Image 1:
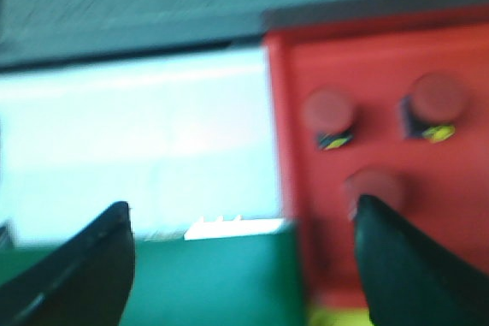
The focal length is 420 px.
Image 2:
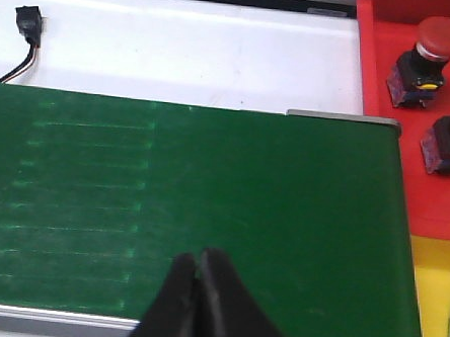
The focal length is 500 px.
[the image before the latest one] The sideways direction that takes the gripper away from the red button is left.
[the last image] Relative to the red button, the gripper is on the left.
